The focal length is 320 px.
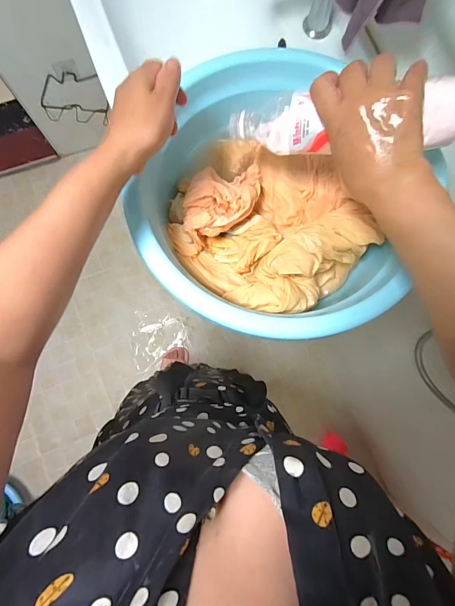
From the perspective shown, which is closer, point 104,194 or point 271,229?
point 104,194

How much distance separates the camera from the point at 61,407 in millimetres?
1224

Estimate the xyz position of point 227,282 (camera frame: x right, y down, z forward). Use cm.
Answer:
(0.0, -2.9, 45.3)

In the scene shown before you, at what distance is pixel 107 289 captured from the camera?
1.28m

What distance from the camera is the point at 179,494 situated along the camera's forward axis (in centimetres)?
19.9

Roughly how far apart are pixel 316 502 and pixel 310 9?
0.78m

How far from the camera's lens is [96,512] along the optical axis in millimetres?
172

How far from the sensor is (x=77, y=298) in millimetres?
1244

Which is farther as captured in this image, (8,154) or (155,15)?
(8,154)

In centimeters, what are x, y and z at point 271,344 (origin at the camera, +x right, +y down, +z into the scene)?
(17.6, 16.9, 129.6)

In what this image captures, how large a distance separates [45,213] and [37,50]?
1017 mm

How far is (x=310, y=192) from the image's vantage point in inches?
17.31

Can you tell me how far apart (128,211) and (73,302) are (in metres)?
0.99

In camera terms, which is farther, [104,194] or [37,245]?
[104,194]

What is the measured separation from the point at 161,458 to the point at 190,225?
12.04 inches

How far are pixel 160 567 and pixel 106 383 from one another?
1.22 metres

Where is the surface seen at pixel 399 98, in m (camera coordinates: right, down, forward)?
(0.138, -0.164, 0.259)

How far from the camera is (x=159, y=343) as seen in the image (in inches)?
51.21

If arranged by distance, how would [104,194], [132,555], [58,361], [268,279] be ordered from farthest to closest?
[58,361], [268,279], [104,194], [132,555]

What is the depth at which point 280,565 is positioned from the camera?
0.18 metres

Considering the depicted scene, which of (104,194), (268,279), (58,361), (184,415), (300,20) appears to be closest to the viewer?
(104,194)

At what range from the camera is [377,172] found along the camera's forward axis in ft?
0.90

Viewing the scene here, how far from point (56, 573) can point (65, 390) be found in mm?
1221
